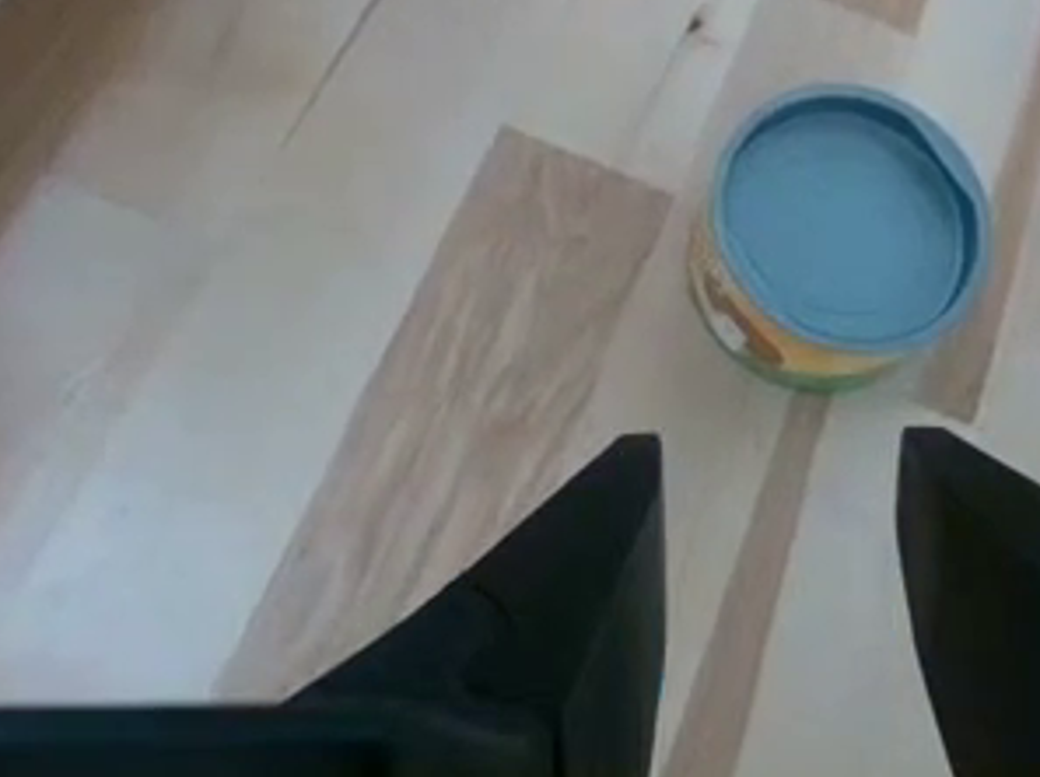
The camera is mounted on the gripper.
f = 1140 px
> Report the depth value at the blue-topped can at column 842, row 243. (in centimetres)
25.6
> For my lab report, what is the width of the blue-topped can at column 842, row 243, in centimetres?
6.1
